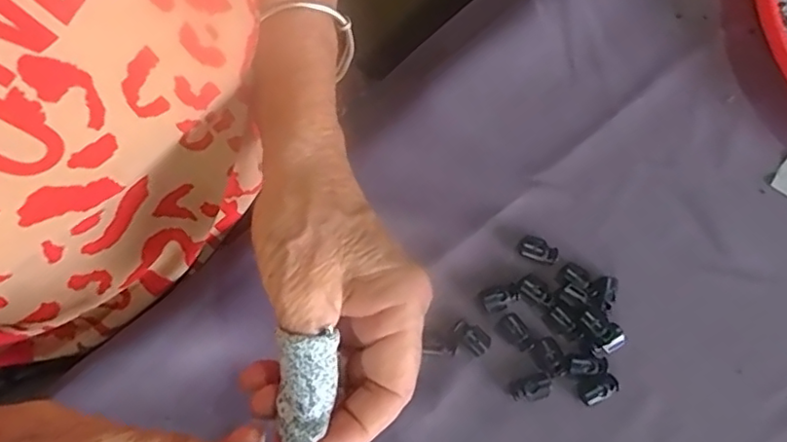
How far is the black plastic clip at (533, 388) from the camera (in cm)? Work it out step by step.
Opposite edges: (509, 392), (552, 382)
Actual size ≈ 2.3 cm
Apparent size = sqrt((552 - 509)^2 + (392 - 382)^2) = 44 px
Focal length ≈ 590 px
Distance from the camera = focal length * actual size / apparent size = 590 * 2.3 / 44 = 30.8 cm
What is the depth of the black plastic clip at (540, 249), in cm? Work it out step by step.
Opposite edges: (518, 243), (558, 257)
Actual size ≈ 2.4 cm
Apparent size = sqrt((558 - 518)^2 + (257 - 243)^2) = 42 px
Distance from the camera = focal length * actual size / apparent size = 590 * 2.4 / 42 = 33.7 cm
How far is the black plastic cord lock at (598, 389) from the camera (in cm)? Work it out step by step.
Opposite edges: (578, 397), (616, 378)
Actual size ≈ 2.2 cm
Apparent size = sqrt((616 - 578)^2 + (397 - 378)^2) = 42 px
Distance from the camera = focal length * actual size / apparent size = 590 * 2.2 / 42 = 30.9 cm
